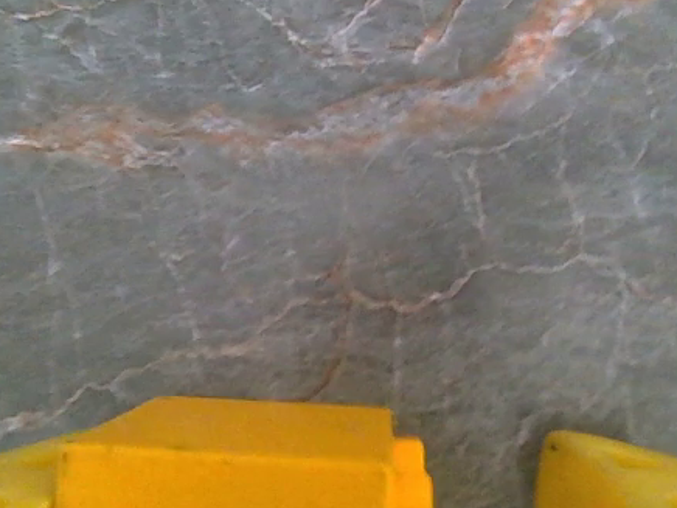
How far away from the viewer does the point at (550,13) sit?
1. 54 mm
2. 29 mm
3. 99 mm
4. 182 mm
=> 3. 99 mm
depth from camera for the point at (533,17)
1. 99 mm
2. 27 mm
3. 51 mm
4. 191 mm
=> 1. 99 mm
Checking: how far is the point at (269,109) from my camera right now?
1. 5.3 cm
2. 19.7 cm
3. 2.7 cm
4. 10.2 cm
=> 4. 10.2 cm
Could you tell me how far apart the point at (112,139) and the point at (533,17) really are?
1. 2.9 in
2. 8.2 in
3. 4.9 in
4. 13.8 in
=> 1. 2.9 in
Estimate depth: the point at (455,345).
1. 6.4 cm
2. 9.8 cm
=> 2. 9.8 cm
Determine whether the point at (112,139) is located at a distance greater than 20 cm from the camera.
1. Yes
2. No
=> 2. No
